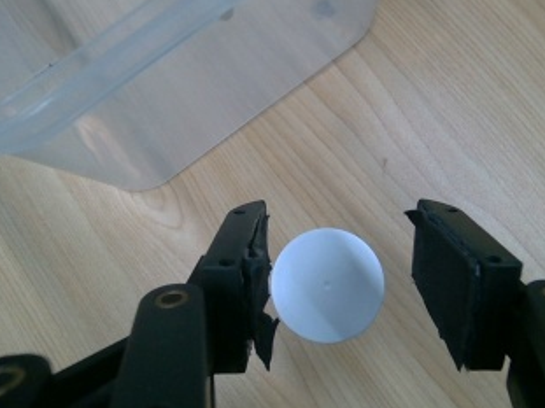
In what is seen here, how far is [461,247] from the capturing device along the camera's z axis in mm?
73

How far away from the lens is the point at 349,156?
192mm

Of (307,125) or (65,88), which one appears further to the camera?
(307,125)

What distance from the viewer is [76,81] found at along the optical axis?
0.10m

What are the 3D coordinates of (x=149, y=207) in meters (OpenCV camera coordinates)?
(-0.062, 0.002, 0.201)

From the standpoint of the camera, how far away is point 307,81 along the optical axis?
20.1cm

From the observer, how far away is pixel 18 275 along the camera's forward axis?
0.668ft

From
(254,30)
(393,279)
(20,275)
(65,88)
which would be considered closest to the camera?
(65,88)

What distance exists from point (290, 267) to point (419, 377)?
9.3 centimetres

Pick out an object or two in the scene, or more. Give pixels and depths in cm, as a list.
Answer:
- white cap [328, 284]: 13.2 cm

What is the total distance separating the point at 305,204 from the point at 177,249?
6.8 cm

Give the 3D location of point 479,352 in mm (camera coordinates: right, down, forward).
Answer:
(41, 29, 71)

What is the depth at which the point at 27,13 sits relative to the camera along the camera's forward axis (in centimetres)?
22.7

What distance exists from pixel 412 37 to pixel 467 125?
5.6 cm

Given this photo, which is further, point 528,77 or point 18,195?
point 18,195

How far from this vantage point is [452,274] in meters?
0.07

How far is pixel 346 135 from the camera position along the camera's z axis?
0.19 m

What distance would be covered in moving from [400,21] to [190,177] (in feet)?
0.46
